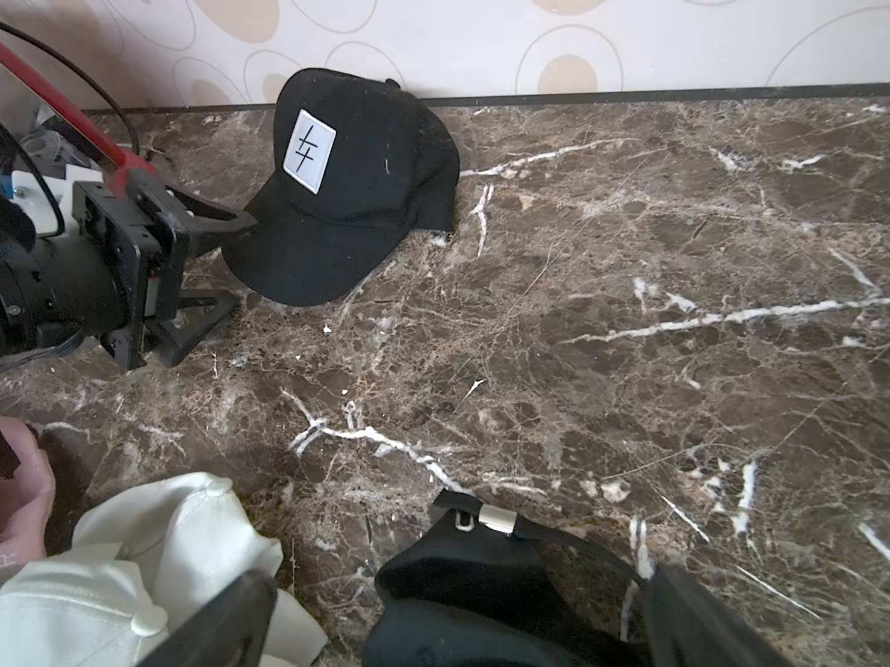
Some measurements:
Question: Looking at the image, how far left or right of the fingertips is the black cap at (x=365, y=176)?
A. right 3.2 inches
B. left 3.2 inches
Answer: B. left 3.2 inches

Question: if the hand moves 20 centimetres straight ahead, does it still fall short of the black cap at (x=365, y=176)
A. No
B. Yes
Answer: B. Yes

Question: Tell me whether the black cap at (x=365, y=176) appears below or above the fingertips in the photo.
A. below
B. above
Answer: B. above

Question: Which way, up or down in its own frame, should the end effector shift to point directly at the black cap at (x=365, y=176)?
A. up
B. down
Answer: A. up

